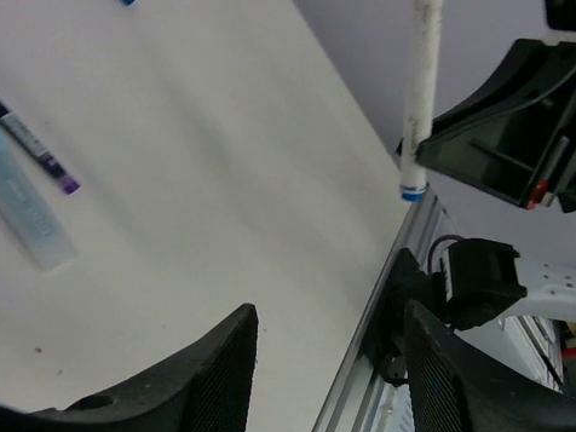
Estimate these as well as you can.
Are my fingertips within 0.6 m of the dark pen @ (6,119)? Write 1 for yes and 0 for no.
1
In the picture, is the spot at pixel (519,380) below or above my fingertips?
below
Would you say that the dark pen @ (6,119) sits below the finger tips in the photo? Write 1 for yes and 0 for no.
0
